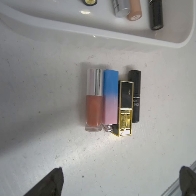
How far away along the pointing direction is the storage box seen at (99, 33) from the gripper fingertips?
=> 0.070 m
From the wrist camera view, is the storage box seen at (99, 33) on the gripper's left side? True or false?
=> True
